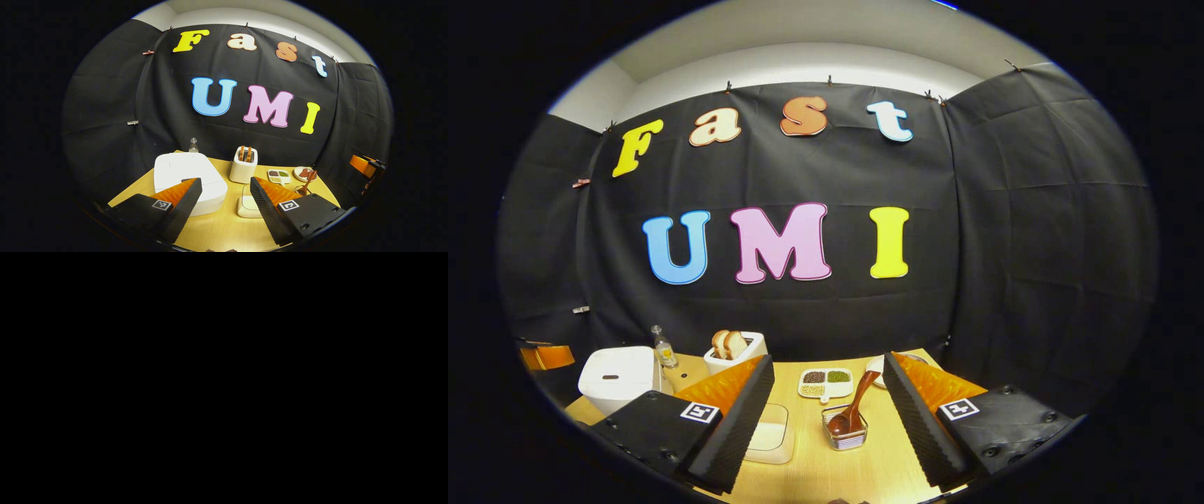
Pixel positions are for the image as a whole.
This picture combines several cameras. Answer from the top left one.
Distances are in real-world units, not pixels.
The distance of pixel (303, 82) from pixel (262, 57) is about 38.4cm.
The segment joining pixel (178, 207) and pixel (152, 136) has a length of 90.3cm.
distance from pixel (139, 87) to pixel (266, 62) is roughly 102.4cm
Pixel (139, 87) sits 65.4cm from the camera.
